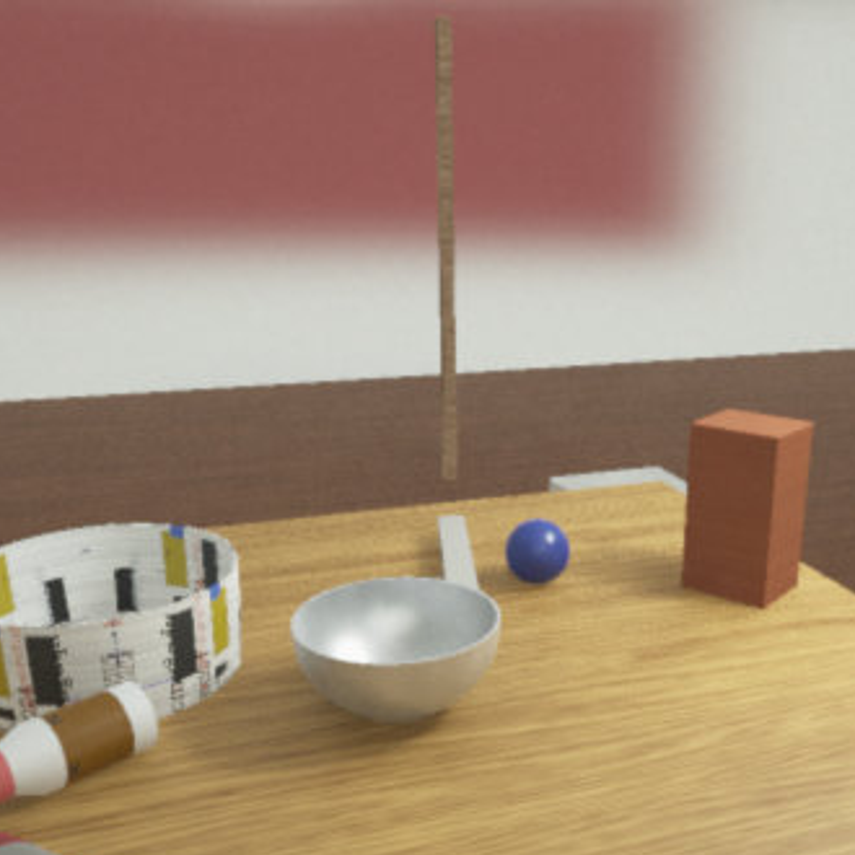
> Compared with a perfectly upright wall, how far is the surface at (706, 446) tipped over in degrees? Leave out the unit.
0
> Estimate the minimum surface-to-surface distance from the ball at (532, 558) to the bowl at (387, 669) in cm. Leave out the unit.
14
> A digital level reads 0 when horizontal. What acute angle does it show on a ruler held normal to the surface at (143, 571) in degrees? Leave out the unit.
2
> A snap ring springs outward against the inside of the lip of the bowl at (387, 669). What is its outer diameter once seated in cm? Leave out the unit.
13
